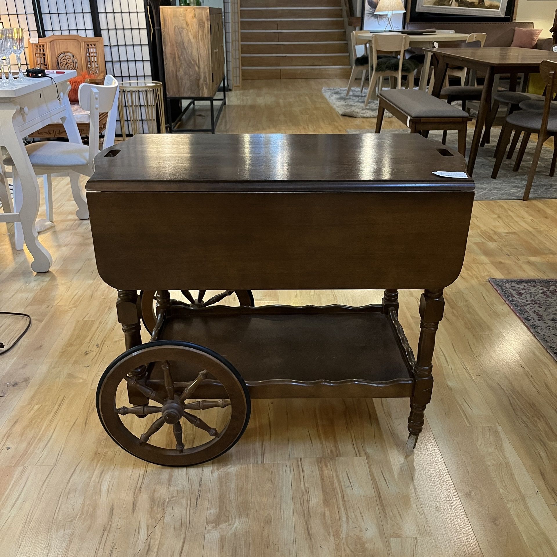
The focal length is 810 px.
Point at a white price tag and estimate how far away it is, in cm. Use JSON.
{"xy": [450, 174], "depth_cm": 200.5}
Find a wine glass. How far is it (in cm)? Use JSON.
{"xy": [19, 49], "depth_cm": 323.1}
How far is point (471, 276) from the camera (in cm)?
313.7
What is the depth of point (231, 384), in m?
2.097
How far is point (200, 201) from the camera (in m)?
1.988
